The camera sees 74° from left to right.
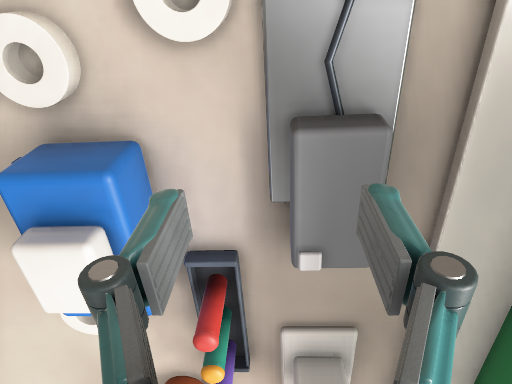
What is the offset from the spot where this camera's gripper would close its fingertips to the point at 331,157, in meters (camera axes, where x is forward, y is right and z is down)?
(0.105, 0.047, -0.037)

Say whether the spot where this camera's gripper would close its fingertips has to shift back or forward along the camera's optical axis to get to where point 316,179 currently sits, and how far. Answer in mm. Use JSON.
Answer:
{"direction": "forward", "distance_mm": 115}

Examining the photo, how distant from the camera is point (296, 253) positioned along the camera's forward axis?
28.9 cm

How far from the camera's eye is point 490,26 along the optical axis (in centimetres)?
22.4

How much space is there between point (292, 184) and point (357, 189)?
1.89 inches

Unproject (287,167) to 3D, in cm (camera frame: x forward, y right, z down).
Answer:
(28.5, 2.6, -2.0)

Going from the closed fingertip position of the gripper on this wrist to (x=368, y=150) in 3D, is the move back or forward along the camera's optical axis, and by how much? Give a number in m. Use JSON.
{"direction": "forward", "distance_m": 0.101}

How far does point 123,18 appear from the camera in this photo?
239mm

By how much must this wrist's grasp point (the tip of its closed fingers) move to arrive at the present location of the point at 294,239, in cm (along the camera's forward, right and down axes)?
(14.7, 2.5, 2.7)

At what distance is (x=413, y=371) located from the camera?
70 mm

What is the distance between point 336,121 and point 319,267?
12.2 centimetres

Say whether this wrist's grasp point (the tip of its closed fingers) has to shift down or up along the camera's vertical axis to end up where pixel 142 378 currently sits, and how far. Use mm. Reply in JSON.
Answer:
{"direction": "down", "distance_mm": 27}

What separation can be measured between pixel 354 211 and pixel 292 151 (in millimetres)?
70

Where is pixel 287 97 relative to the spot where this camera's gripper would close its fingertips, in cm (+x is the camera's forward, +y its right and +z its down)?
(11.9, 1.7, -8.3)

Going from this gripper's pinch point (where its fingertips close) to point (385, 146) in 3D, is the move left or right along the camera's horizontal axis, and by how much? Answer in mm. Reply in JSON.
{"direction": "right", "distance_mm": 83}

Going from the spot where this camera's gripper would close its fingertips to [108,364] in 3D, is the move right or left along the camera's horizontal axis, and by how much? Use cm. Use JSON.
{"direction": "left", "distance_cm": 4.2}

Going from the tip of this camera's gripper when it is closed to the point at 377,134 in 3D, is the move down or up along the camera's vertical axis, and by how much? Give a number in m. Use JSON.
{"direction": "up", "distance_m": 0.051}

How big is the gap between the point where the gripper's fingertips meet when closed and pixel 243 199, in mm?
179

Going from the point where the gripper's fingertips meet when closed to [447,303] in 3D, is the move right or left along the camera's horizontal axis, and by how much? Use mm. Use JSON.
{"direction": "right", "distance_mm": 44}

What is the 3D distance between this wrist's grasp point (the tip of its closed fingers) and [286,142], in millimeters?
149
